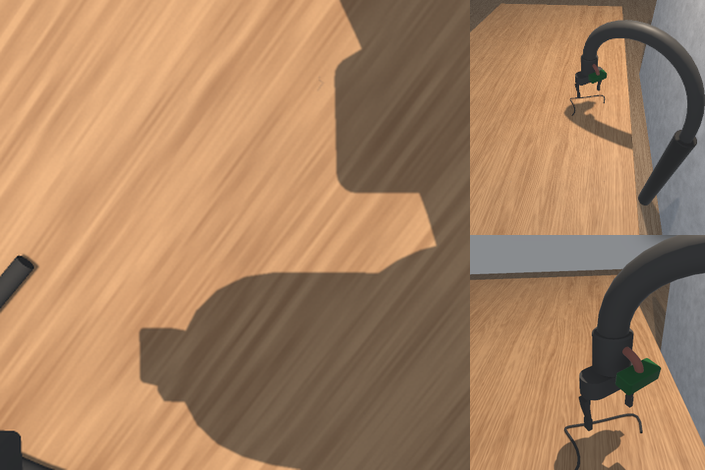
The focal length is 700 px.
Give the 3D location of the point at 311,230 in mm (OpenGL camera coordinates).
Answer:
(22, 1, -200)

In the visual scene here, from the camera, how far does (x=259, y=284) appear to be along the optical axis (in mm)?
202

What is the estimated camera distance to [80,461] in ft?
0.692

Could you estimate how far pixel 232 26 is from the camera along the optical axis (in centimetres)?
19.3

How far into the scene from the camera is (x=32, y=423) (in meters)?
0.210

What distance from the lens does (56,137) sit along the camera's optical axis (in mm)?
199

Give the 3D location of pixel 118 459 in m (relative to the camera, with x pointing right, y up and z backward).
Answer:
(-0.035, -0.067, -0.210)

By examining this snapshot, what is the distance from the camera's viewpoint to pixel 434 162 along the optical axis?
0.643ft

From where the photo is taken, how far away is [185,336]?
20.5 cm

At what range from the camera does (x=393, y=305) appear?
201mm

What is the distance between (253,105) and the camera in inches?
7.71

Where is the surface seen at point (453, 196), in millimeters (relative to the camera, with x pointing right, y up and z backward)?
(62, 11, -197)
